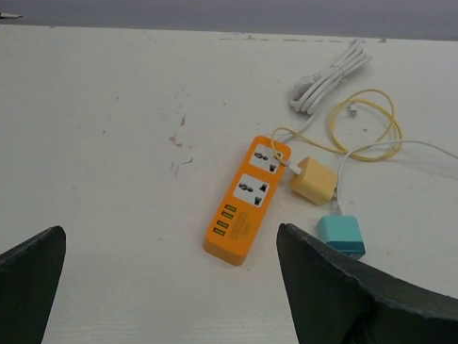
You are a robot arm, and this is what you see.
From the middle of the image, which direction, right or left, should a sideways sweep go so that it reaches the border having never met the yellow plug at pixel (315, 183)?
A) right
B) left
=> B)
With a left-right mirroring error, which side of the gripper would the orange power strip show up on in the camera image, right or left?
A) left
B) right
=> A)
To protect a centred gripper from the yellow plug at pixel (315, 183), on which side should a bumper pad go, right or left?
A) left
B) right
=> B)
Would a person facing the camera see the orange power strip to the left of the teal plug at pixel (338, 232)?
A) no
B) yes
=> A)
